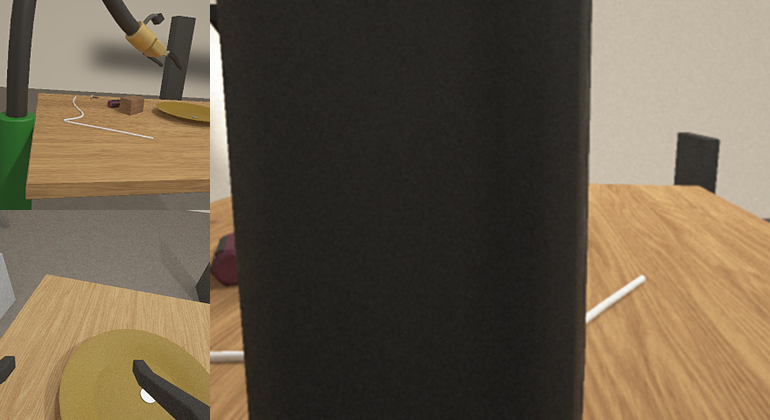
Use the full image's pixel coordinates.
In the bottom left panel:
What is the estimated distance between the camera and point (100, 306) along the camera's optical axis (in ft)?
1.43

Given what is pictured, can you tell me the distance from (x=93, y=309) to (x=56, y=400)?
0.21 metres

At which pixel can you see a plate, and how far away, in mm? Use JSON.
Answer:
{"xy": [115, 389], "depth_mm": 301}

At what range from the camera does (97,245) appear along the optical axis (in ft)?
8.19

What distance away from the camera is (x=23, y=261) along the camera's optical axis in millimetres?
2056

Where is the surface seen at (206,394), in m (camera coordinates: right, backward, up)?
(0.151, -0.303, -0.119)

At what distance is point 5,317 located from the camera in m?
1.46

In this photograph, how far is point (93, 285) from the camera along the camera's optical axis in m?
0.49

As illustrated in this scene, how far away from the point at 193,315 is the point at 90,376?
282 millimetres

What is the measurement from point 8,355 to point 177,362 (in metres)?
0.29

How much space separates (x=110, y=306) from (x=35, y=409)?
0.26 m

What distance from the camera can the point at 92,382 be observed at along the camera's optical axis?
0.30 meters

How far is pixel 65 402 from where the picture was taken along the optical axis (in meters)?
0.26

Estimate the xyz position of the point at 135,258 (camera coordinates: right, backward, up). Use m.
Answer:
(0.363, -2.339, 0.676)

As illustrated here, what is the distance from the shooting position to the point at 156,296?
485 mm

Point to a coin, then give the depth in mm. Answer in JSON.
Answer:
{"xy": [146, 396], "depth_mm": 298}
